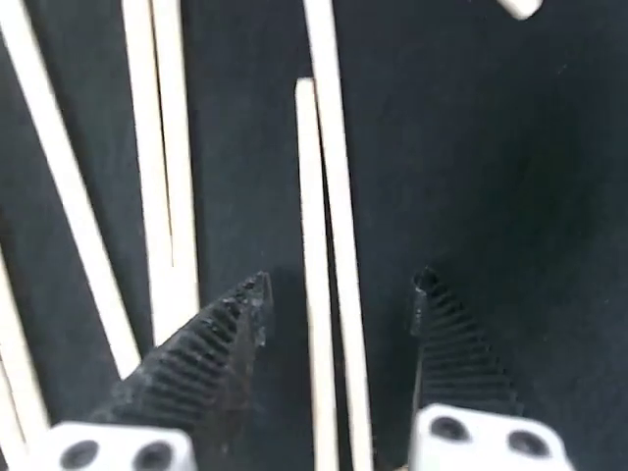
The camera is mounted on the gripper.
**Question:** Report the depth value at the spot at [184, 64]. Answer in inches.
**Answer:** 4.5

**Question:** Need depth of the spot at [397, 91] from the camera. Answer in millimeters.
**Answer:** 122

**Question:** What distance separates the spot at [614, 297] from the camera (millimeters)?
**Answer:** 146

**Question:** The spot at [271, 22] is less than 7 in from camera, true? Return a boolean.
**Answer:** True

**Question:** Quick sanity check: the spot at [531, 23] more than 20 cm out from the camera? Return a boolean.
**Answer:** False

